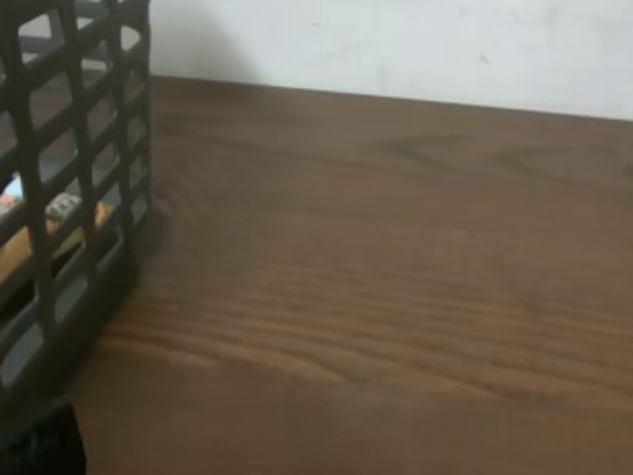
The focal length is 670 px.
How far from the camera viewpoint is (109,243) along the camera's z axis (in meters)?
0.37

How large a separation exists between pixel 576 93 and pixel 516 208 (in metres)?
0.19

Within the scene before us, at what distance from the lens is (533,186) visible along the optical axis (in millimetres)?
473

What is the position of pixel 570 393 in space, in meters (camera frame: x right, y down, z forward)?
(0.123, 0.076, 0.313)

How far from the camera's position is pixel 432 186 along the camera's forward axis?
1.551ft

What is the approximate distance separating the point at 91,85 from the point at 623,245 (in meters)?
0.32

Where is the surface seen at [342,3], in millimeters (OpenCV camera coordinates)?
(23, -202, 567)

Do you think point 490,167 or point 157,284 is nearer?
point 157,284

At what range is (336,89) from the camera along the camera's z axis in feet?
2.01

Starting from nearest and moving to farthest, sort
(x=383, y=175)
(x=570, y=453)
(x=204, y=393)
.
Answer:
(x=570, y=453) → (x=204, y=393) → (x=383, y=175)

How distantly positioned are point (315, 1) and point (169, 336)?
34.4 centimetres

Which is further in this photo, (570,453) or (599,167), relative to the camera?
(599,167)

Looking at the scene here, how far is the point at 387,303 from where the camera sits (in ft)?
1.21

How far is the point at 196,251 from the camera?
1.346 feet

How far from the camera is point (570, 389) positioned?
316mm

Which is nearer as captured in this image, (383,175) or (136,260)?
(136,260)

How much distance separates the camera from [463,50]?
1.865 ft

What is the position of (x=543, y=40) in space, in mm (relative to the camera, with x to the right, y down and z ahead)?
(196, -170, 549)

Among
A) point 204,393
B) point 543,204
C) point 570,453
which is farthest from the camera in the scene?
point 543,204

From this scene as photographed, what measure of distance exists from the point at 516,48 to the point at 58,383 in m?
0.44

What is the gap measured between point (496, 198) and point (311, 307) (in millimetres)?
172

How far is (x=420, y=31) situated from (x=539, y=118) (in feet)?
0.43

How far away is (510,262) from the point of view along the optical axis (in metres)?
0.40
